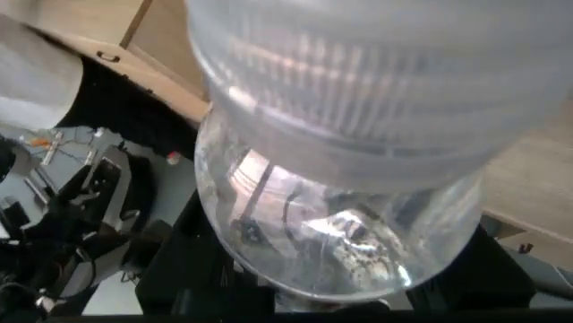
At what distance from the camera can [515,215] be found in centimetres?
45.7

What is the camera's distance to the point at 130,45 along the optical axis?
655 mm

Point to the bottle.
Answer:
(340, 179)

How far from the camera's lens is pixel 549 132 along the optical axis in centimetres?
46.9

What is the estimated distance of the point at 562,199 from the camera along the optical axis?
0.438 metres

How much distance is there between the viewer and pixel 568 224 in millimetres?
427

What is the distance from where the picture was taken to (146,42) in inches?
26.83

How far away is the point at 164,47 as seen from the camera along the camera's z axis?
28.34 inches
